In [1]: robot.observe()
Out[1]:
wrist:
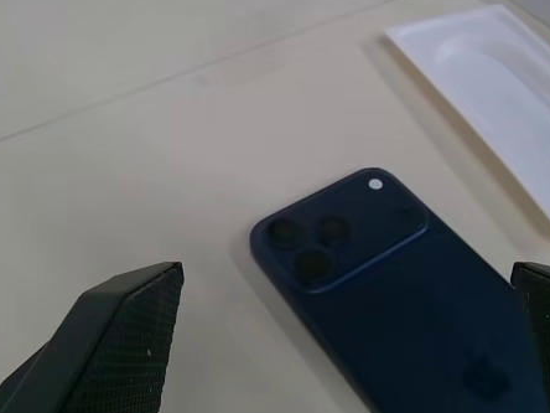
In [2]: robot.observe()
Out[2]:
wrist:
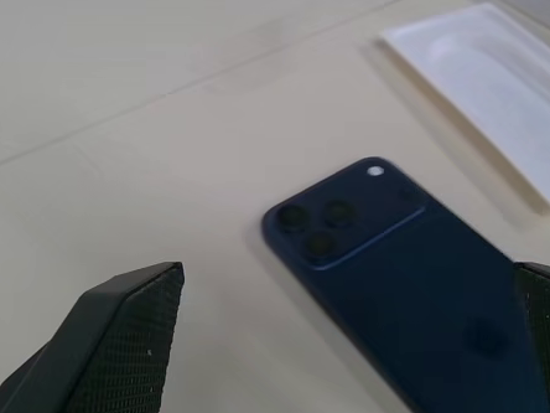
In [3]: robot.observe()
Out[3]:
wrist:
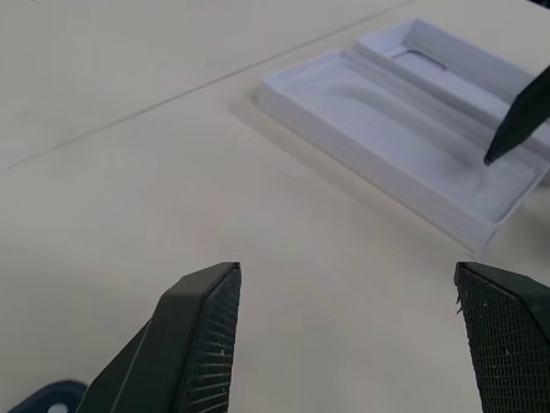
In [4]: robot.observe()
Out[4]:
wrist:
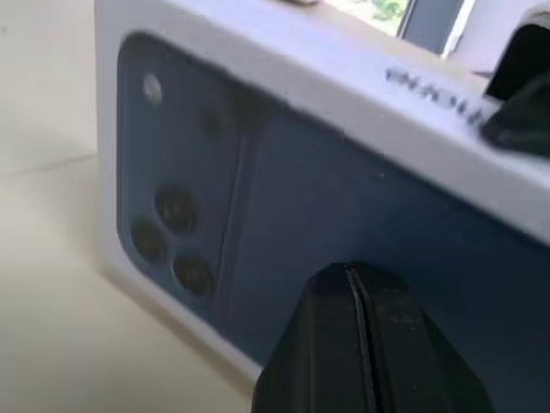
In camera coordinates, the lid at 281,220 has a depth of 10.8 centimetres.
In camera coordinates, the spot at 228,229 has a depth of 12.0 centimetres.
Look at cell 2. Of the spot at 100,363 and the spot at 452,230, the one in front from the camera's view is the spot at 100,363.
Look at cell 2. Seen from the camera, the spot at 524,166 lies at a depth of 22.2 centimetres.
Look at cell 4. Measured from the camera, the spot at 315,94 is 9.2 centimetres away.
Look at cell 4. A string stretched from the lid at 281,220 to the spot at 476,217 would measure 4.2 centimetres.
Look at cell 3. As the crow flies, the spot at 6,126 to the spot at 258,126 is 12.9 centimetres.
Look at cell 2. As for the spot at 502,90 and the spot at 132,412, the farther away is the spot at 502,90.
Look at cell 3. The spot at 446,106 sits 33.6 centimetres from the camera.
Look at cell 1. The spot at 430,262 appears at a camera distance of 18.4 centimetres.
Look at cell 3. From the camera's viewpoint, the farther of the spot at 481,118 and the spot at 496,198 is the spot at 481,118.
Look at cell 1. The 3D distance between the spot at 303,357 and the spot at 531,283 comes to 8.8 centimetres.
